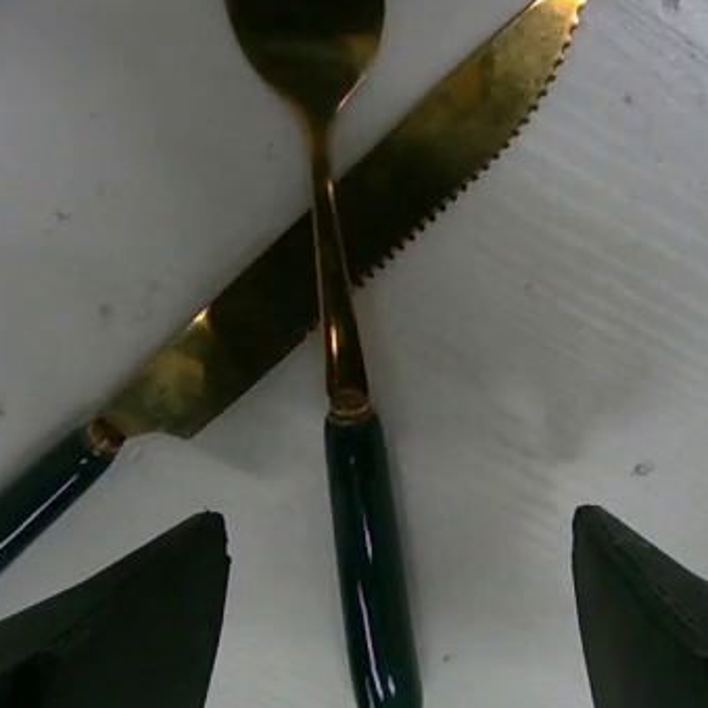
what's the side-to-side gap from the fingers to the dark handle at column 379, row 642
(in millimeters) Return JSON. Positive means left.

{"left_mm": 5}

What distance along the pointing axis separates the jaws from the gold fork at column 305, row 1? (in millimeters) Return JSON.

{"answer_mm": 41}

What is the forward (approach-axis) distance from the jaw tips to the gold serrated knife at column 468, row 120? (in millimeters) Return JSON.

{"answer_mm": 36}

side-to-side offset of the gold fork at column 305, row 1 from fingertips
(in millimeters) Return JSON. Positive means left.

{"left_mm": 12}

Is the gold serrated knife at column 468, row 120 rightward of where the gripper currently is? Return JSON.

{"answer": true}

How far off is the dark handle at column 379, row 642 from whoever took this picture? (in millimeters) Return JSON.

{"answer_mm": 171}

